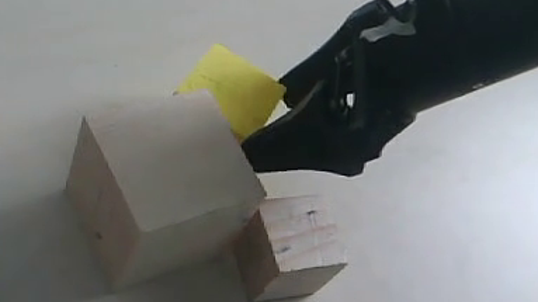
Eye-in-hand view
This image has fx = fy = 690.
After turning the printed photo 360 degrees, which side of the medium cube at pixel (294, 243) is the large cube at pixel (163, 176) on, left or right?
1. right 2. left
2.
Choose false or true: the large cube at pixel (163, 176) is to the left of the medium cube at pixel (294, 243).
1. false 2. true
2.
